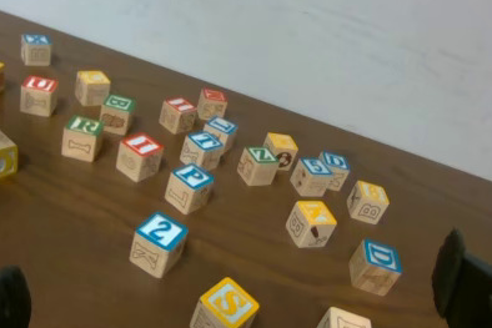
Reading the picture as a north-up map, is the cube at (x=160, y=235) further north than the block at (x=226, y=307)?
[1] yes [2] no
[1] yes
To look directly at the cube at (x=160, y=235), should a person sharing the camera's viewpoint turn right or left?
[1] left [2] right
[1] left
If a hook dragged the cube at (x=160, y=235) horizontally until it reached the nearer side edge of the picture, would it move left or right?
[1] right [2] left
[2] left
